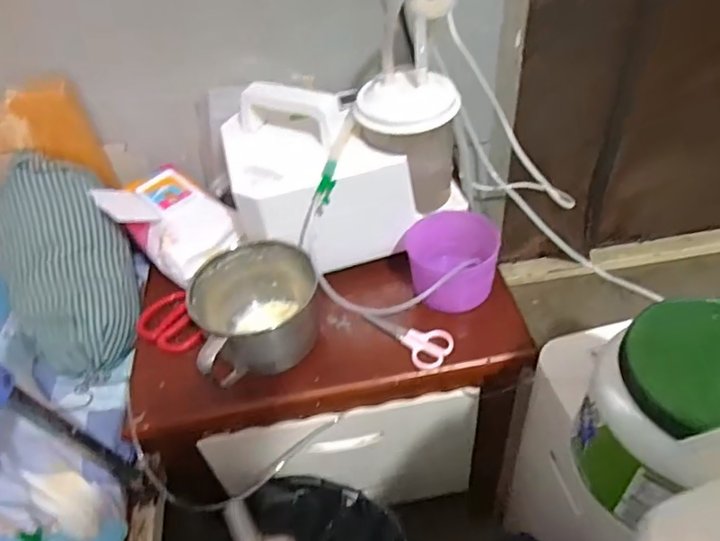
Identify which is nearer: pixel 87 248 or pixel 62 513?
pixel 62 513

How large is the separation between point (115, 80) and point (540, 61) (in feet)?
2.390

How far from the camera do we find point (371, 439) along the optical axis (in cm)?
73.4

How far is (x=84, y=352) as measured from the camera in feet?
2.261

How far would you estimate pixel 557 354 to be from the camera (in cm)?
57.5

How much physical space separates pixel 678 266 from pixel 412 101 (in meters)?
0.769

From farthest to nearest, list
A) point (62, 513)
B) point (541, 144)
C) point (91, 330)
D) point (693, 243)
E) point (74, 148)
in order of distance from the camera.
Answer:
1. point (693, 243)
2. point (541, 144)
3. point (74, 148)
4. point (91, 330)
5. point (62, 513)

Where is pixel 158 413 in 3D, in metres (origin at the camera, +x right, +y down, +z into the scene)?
(-0.225, 0.160, 0.613)

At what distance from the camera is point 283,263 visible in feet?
2.122

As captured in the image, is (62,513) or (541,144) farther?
(541,144)

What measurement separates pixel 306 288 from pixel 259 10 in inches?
17.22

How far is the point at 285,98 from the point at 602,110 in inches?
26.92

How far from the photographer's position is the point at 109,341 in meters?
0.702

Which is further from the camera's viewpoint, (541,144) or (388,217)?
(541,144)

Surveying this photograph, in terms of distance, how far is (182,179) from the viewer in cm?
75.6

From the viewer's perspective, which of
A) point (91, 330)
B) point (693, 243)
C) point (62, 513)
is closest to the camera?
point (62, 513)

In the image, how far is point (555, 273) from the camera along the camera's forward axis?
120.6 cm

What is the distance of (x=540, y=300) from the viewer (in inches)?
47.74

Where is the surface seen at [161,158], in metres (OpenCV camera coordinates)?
(-0.302, -0.170, 0.835)

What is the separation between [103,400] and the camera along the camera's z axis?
2.348 ft

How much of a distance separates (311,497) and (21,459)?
352 millimetres

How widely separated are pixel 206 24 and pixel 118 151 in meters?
0.224

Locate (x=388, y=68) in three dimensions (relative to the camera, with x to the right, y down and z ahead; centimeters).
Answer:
(3.2, -22.5, 61.4)
